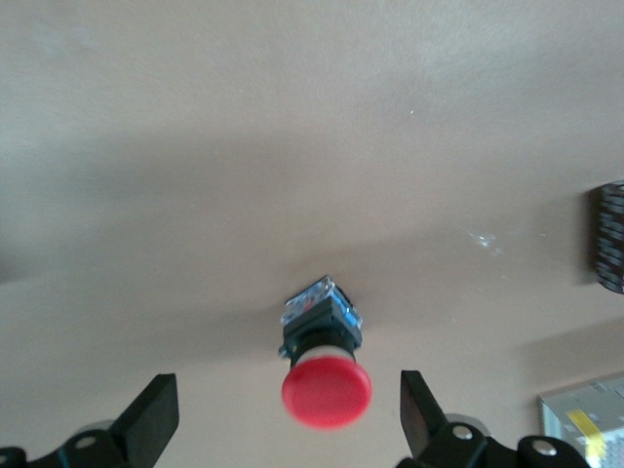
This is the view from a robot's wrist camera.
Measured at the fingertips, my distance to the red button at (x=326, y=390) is 1.6 cm.
